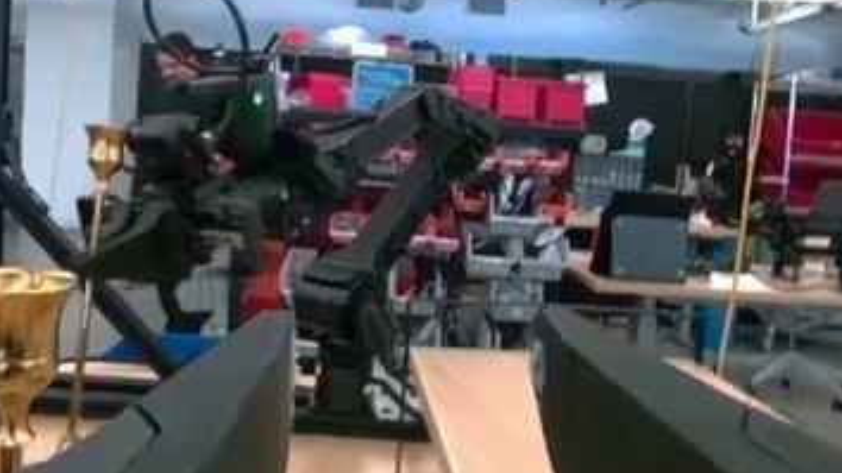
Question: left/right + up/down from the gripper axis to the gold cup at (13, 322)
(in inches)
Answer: Left 3.7 in, down 1.6 in.

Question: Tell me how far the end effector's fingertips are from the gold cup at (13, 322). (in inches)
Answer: 5.1 in.

